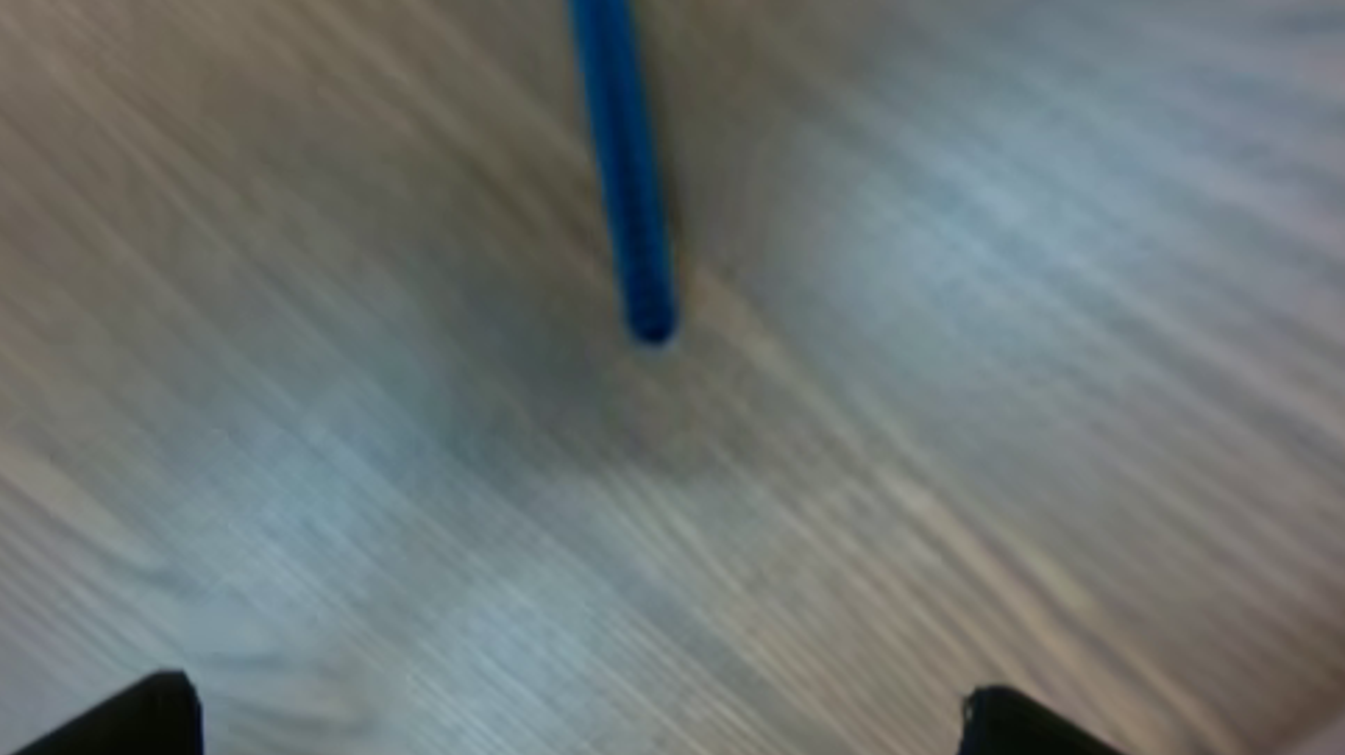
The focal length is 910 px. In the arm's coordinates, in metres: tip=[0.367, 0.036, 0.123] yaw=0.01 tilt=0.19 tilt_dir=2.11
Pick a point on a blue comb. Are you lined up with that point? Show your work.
Blue comb: pixel (644, 279)
Spot straight below the gripper: (639, 383)
Error right in the image ~ 0.000 m
Error up in the image ~ 0.027 m
Image right, in the arm's axes = (cos(yaw), sin(yaw)) = (cos(0.01), sin(0.01)) = (1.000, 0.010)
Image up, in the arm's axes = (-sin(yaw), cos(yaw)) = (-0.010, 1.000)
Move = error right * image right + error up * image up = 0.000 * (1.000, 0.010) + 0.027 * (-0.010, 1.000) = (0.000, 0.027) m
Goal = tip + move = (0.367, 0.036) + (0.000, 0.027) = (0.367, 0.063) m
Length of the move = sqrt(0.000**2 + 0.027**2) = 0.027 m
Lined up (within 0.02 m)? 0.027 >= 0.02, so no
